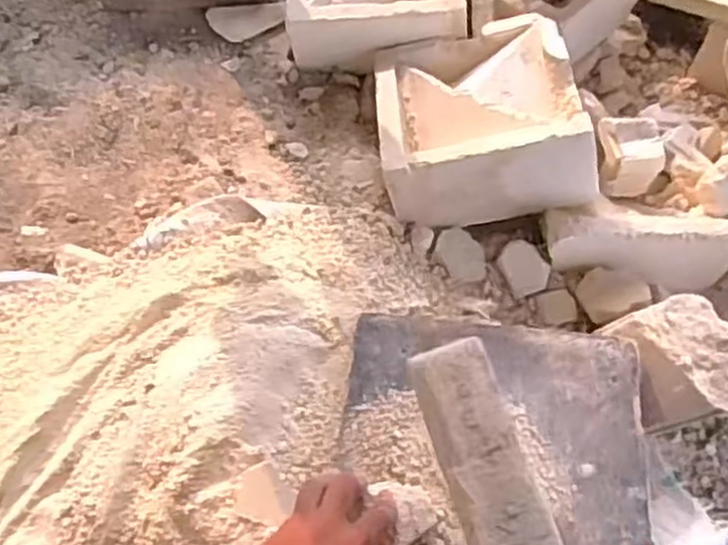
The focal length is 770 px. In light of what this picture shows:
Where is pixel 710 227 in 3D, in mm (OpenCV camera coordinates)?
(317, -42, 715)

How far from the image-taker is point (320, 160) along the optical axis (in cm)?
83.3

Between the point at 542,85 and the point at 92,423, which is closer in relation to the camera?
the point at 92,423

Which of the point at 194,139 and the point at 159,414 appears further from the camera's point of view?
the point at 194,139

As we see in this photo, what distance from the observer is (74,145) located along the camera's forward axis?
0.850 meters

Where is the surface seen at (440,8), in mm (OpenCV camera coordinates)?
(80, -277, 798)

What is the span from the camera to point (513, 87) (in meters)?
0.773

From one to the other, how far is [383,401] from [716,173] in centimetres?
40.5

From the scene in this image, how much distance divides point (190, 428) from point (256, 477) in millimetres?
69

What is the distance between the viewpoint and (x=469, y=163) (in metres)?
0.714

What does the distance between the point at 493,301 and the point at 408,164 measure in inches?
6.16

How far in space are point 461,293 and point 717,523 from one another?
0.944 ft

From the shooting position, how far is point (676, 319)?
2.237 feet

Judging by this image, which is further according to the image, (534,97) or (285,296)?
(534,97)

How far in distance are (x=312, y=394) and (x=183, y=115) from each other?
387 mm

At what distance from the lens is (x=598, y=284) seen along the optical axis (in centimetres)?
74.6

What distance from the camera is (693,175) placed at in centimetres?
79.6

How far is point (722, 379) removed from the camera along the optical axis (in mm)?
648

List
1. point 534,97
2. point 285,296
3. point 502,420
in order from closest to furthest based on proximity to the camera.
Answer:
1. point 502,420
2. point 285,296
3. point 534,97

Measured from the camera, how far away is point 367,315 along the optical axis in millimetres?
690

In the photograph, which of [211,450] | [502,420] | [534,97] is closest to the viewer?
[502,420]

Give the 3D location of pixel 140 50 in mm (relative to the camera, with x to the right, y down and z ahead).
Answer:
(-270, -268, 914)

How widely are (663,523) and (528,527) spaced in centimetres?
25.6
